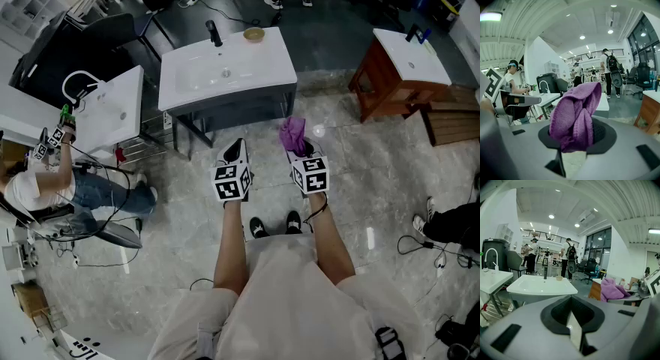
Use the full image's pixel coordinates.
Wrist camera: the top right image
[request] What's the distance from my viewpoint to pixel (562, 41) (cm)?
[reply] 474.0
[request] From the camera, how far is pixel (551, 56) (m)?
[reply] 2.776
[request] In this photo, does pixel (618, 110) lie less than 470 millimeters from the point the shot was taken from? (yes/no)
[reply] No
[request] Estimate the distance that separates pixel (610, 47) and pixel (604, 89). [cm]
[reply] 549.1
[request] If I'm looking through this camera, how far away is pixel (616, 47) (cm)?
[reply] 325.5
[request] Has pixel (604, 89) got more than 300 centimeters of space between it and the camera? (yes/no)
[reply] No
